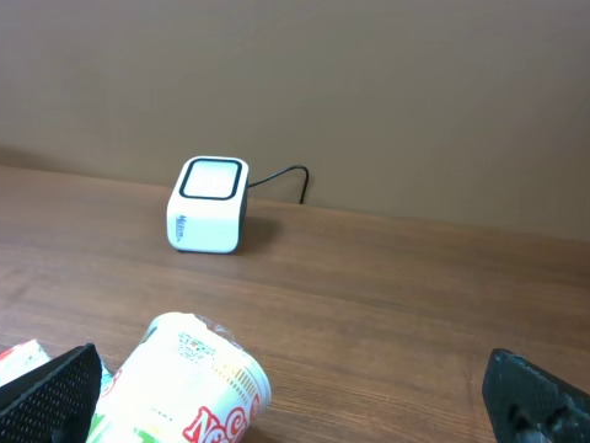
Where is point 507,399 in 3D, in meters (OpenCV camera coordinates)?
(0.046, 0.038, 0.085)

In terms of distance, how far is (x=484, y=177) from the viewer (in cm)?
57.3

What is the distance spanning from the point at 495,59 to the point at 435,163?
0.496 ft

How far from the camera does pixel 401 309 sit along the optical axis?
417 millimetres

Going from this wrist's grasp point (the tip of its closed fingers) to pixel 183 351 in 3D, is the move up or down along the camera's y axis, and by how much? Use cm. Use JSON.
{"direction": "down", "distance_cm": 4.1}

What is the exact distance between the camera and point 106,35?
23.83 inches

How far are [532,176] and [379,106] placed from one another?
0.237 metres

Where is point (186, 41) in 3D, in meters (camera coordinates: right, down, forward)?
(-0.160, -0.265, 0.582)

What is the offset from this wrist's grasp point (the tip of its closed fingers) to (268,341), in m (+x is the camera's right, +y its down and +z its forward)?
(-0.023, 0.075, 0.270)

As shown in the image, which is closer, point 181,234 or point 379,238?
point 181,234

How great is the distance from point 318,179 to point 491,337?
1.115 ft

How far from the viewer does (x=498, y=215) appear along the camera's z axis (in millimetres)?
592

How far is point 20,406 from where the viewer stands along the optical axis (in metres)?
0.067

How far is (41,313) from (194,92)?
14.98 inches

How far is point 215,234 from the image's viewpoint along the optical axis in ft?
1.596

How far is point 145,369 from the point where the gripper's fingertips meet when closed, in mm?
159

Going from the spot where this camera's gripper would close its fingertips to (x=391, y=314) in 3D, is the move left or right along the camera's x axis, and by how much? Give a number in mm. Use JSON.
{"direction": "right", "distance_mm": 100}

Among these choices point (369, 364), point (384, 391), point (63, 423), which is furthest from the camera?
point (369, 364)

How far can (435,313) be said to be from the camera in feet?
1.357

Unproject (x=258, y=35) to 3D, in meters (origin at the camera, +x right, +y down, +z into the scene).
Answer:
(-0.051, -0.261, 0.557)

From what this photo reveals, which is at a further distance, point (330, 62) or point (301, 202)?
point (301, 202)

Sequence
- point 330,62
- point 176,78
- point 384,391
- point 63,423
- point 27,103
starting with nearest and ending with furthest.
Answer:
point 63,423
point 384,391
point 330,62
point 176,78
point 27,103

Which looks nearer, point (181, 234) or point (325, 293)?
point (325, 293)

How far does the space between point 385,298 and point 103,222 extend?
0.397 m

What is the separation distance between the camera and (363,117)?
22.60 inches

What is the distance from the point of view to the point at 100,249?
49.3 centimetres

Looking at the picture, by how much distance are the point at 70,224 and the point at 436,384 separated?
0.501 m
